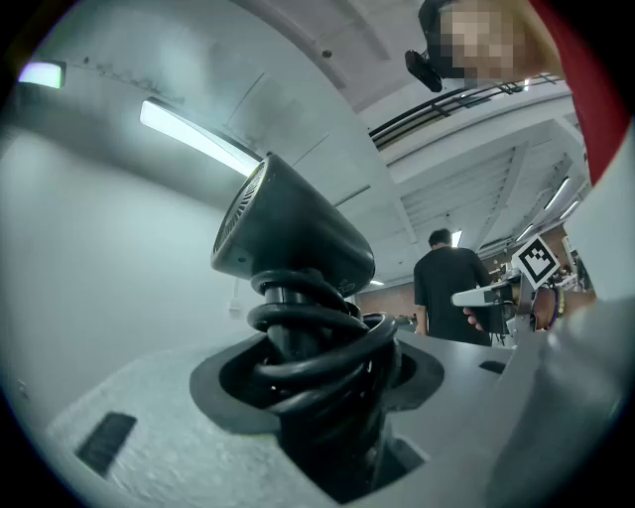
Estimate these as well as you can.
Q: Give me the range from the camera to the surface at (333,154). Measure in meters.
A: About 1.35 metres
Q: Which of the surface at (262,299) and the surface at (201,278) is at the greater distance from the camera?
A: The surface at (262,299)
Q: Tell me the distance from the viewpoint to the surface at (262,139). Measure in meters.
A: About 1.13 metres
